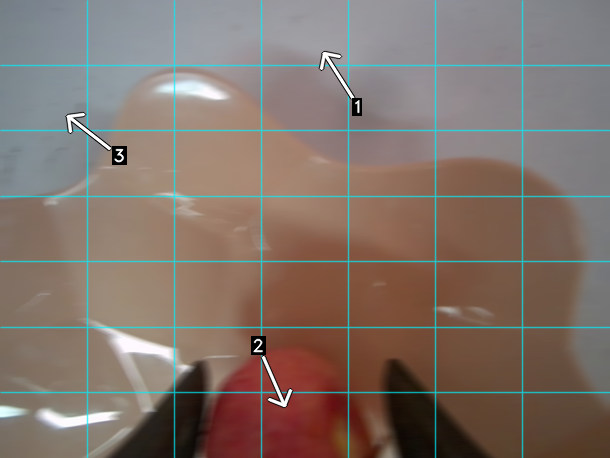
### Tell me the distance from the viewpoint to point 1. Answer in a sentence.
From where the picture was taken, point 1 is about 14.2 centimetres away.

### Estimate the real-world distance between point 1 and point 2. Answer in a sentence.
Between point 1 and point 2, the distance is 15.5 centimetres.

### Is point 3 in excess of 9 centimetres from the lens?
yep

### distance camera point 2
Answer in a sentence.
The depth at point 2 is 7.2 centimetres.

